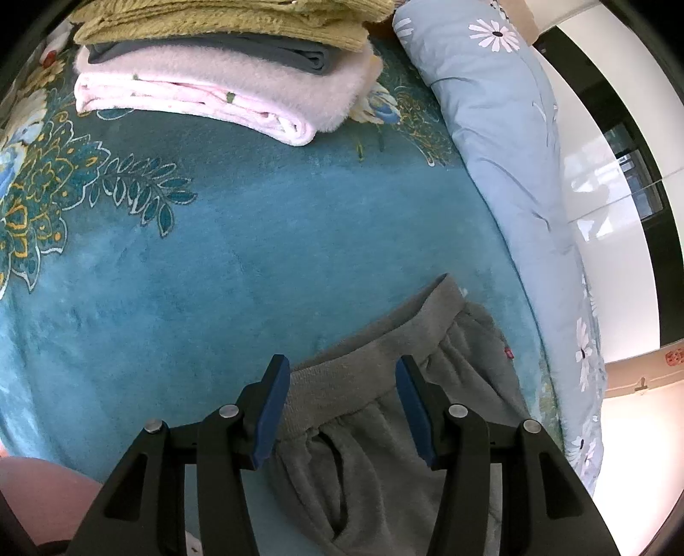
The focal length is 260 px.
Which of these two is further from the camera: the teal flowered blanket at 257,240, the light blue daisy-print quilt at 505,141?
The light blue daisy-print quilt.

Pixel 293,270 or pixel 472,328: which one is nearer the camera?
Pixel 293,270.

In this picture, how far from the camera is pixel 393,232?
0.278 m.

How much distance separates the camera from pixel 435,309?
0.253 m.

